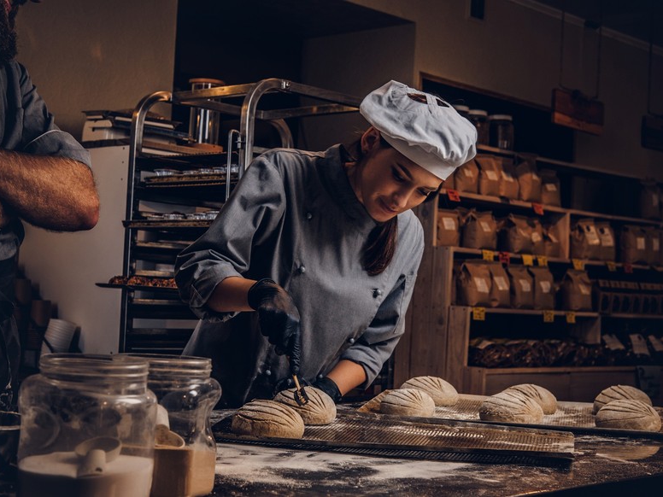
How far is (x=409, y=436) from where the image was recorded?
62.1 inches

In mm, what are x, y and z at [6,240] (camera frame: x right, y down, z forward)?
(-837, -21, 2305)

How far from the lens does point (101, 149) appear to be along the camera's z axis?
4.16 meters

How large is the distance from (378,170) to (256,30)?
14.0 feet

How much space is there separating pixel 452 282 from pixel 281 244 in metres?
3.51

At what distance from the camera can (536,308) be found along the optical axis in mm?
5860

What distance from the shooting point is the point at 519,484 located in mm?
1276

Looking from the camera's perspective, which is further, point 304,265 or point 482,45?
point 482,45

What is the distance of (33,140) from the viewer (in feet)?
7.64

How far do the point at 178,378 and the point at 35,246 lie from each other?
65.6 inches

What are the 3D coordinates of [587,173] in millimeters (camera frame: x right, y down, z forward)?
(1931, -564, 6732)

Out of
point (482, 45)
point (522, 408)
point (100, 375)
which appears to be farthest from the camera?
point (482, 45)

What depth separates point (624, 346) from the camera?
6.46 metres

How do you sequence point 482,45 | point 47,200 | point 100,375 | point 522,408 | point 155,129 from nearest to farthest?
point 100,375
point 522,408
point 47,200
point 155,129
point 482,45

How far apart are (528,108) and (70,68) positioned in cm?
375

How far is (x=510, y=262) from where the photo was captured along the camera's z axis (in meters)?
6.10

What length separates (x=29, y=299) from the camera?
3479mm

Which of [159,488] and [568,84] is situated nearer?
[159,488]

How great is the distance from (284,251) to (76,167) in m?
0.77

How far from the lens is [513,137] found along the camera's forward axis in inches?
253

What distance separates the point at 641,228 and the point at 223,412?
18.0 ft

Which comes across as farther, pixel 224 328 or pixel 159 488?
pixel 224 328

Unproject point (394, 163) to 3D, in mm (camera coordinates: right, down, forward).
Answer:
(139, -189, 1984)
